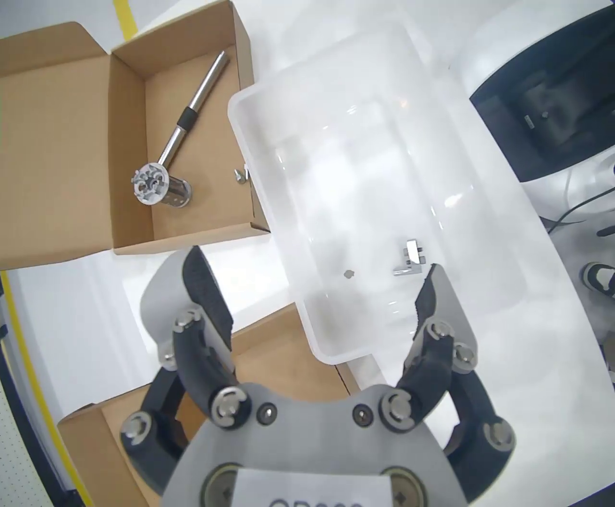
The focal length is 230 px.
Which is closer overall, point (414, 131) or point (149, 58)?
point (414, 131)

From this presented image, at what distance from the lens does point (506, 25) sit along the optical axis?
0.45m

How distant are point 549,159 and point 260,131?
67.8 centimetres

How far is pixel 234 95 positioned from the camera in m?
0.27

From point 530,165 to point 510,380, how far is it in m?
0.55

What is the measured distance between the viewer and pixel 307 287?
0.907 ft

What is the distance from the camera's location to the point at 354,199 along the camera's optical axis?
1.009 ft

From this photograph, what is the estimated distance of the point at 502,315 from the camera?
0.880 ft

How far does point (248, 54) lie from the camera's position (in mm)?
329

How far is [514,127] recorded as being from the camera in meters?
0.53

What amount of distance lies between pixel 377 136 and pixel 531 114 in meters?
0.52

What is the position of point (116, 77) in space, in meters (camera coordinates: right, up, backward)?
(-0.307, 0.291, -0.345)

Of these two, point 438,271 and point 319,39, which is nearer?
point 438,271

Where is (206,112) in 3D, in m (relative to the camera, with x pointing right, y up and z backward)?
(-0.157, 0.229, -0.357)

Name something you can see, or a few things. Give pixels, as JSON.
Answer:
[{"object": "clear tray", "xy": [239, 110]}]

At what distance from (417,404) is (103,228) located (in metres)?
0.41

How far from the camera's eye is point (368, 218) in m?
0.30

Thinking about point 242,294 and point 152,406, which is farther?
point 242,294
